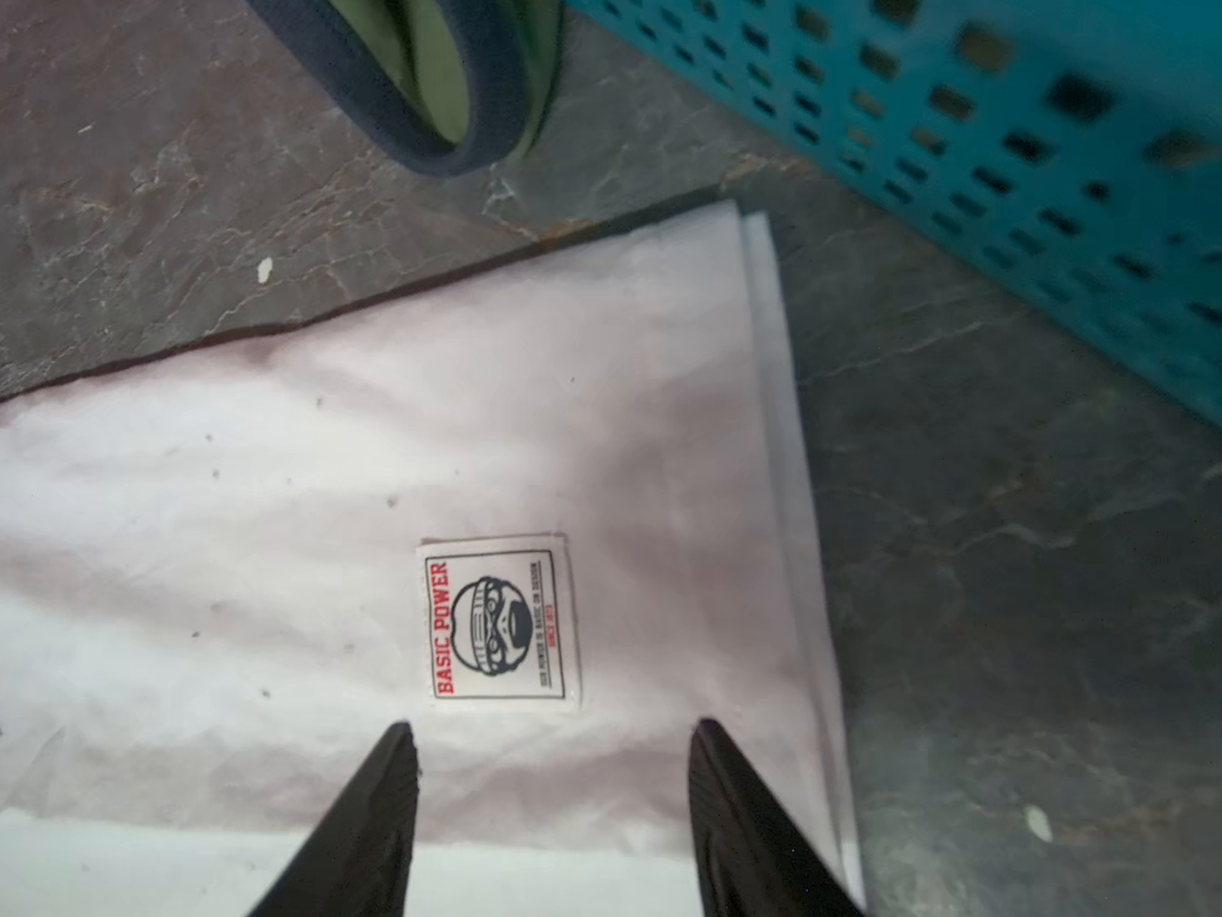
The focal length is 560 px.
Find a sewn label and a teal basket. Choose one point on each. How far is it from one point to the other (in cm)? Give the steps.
Sewn label: at (497, 584), depth ~ 14.2 cm
Teal basket: at (1096, 116), depth ~ 5.7 cm
Difference across the image ~ 9.4 cm
Depth difference = 14.2 - 5.7 = 8.5 cm
Total distance = sqrt(difference across the image**2 + depth difference**2) = sqrt(9.4**2 + 8.5**2) = 12.7 cm
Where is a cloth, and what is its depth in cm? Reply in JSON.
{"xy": [92, 623], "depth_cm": 17.5}
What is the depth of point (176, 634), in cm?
16.6
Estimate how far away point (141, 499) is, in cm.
17.4
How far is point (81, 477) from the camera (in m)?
0.18
